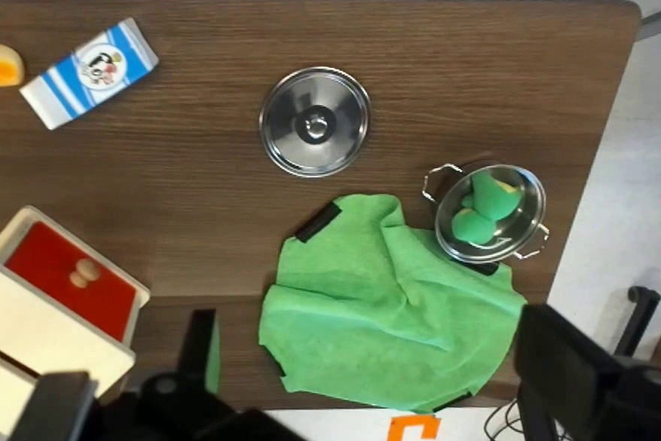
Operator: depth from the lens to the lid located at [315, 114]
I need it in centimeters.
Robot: 48.6
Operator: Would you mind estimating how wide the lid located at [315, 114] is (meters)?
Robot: 0.096
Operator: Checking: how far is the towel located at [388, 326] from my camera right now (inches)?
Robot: 23.1
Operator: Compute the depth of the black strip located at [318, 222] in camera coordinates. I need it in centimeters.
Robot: 53.0
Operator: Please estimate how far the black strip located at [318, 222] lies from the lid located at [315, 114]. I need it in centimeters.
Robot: 10.1
